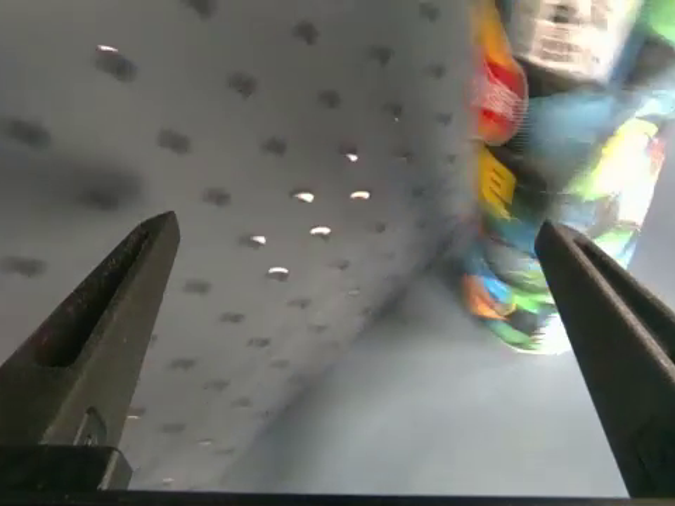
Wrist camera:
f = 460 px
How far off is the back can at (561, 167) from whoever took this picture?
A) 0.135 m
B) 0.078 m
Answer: A
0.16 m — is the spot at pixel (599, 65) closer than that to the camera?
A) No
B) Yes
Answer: B
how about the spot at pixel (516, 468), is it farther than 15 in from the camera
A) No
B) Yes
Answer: A
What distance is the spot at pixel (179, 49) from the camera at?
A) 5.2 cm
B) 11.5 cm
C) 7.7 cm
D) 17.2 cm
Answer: B
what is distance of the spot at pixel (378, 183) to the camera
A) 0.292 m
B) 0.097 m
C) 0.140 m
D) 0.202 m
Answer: D
